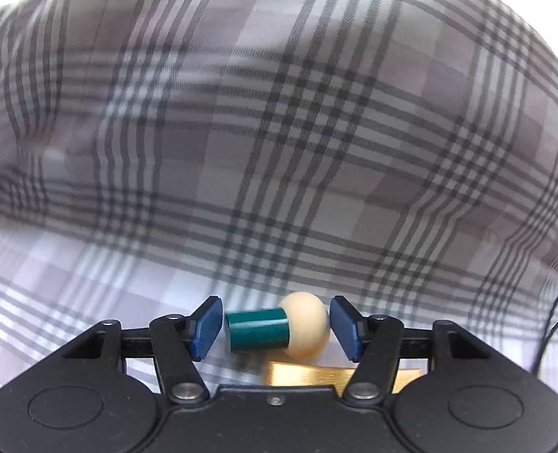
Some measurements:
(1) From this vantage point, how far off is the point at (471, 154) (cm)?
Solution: The camera is 14.8 cm from the point at (471, 154).
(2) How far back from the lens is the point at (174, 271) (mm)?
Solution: Maybe 187 mm.
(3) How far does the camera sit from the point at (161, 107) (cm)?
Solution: I'd estimate 14.5 cm.
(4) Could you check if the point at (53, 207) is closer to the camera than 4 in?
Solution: No.
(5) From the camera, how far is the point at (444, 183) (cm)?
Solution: The depth is 16.0 cm.
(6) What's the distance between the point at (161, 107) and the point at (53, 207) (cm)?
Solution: Estimated: 12.7 cm.
